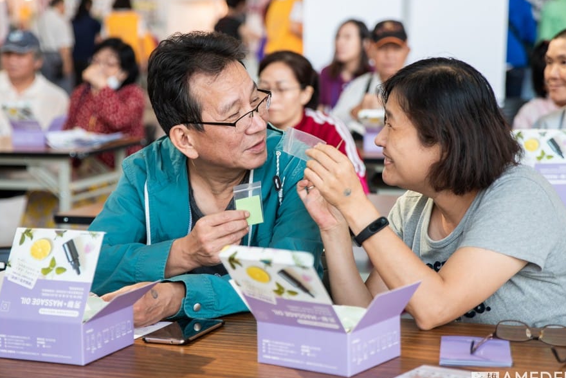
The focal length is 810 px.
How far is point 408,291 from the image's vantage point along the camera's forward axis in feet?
4.70

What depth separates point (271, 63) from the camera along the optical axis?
13.4ft

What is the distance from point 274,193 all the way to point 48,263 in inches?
27.8

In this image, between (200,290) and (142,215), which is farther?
(142,215)

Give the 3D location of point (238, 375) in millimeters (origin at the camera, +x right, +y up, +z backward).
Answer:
(-77, -327, -1407)

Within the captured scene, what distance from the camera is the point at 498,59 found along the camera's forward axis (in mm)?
5669

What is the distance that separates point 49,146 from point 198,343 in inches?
132

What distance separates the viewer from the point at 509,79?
7.07m

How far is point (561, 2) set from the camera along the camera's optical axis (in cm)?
701

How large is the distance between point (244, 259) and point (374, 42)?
4286mm

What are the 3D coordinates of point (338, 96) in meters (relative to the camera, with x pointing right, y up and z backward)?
(0.43, 0.71, -6.19)

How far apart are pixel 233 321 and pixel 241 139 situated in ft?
1.57

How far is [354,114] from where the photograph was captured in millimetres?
5305

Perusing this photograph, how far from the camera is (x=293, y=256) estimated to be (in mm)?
1301

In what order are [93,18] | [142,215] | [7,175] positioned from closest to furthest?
[142,215]
[7,175]
[93,18]

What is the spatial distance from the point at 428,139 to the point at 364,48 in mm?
4160

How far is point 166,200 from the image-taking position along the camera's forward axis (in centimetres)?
207

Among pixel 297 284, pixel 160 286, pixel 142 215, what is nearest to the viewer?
pixel 297 284

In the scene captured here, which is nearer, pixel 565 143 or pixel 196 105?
pixel 196 105

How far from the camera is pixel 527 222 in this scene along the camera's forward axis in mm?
1677

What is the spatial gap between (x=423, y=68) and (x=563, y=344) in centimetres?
66

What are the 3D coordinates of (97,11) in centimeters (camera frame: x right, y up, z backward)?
(-275, 263, -1191)

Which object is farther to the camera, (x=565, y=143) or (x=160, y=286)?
(x=565, y=143)
